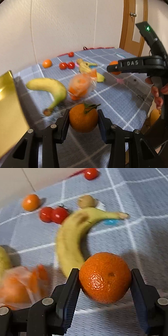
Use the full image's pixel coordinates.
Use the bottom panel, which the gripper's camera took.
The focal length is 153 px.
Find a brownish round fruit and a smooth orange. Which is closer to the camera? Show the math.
Brownish round fruit: pixel (87, 201), depth ≈ 23.9 cm
Smooth orange: pixel (105, 279), depth ≈ 10.0 cm
Compare the depths: 10.0 < 23.9
Closer: smooth orange
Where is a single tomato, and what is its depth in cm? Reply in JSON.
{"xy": [90, 173], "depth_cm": 31.2}
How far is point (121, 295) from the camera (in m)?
0.101
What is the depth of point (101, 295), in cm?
9.8
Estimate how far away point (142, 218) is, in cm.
21.2
